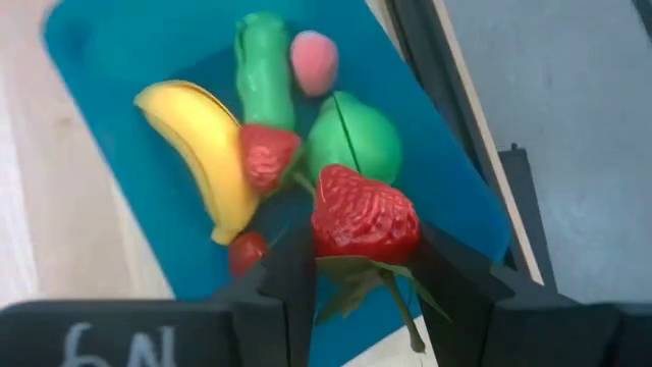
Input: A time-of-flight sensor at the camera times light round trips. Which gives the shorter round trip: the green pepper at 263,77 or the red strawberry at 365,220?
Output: the red strawberry
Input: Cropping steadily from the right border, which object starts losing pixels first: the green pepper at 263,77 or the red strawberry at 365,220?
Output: the red strawberry
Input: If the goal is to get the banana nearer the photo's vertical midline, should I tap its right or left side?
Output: left
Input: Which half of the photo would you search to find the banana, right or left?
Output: left
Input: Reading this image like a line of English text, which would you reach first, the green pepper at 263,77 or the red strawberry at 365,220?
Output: the green pepper
